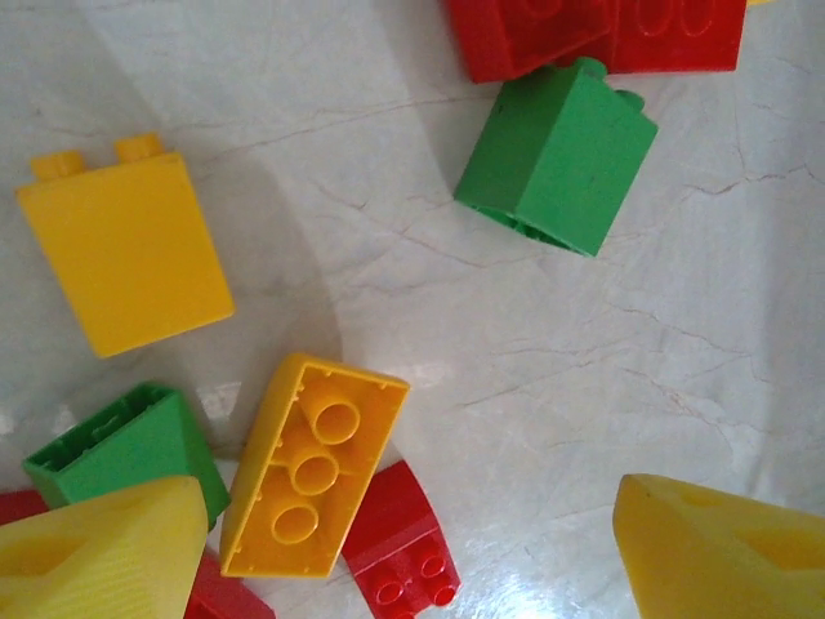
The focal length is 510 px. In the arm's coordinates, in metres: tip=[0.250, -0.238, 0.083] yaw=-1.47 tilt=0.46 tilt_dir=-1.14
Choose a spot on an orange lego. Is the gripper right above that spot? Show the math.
Orange lego: at (328, 413)
Going straight down, the gripper lands at: (333, 399)
Offset right in the picture ≈ 0.000 m
Offset up in the picture ≈ -0.006 m
Picture right, in the arm's axes = (cos(yaw), sin(yaw)) = (cos(-1.47), sin(-1.47)) = (0.101, -0.995)
Picture up, in the arm's axes = (-sin(yaw), cos(yaw)) = (0.995, 0.101)
Move = offset right × picture right + offset up × picture up = 0.000 × (0.101, -0.995) + (-0.006) × (0.995, 0.101) = (-0.006, -0.001) m
Target = tip + move = (0.250, -0.238) + (-0.006, -0.001) = (0.244, -0.239) m
Distance to move = √((-0.006)² + (-0.001)²) = 0.006 m
Lined up (within 0.02 m)? 0.006 < 0.02, so yes
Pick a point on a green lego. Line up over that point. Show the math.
Green lego: at (565, 141)
Going straight down, the gripper lands at: (333, 399)
Offset right in the picture ≈ 0.057 m
Offset up in the picture ≈ 0.064 m
Picture right, in the arm's axes = (cos(yaw), sin(yaw)) = (cos(-1.47), sin(-1.47)) = (0.101, -0.995)
Picture up, in the arm's axes = (-sin(yaw), cos(yaw)) = (0.995, 0.101)
Move = offset right × picture right + offset up × picture up = 0.057 × (0.101, -0.995) + 0.064 × (0.995, 0.101) = (0.069, -0.050) m
Target = tip + move = (0.250, -0.238) + (0.069, -0.050) = (0.319, -0.288) m
Distance to move = √(0.069² + (-0.050)²) = 0.085 m
Lined up before the move (within 0.02 m)? 0.085 ≥ 0.02, so no
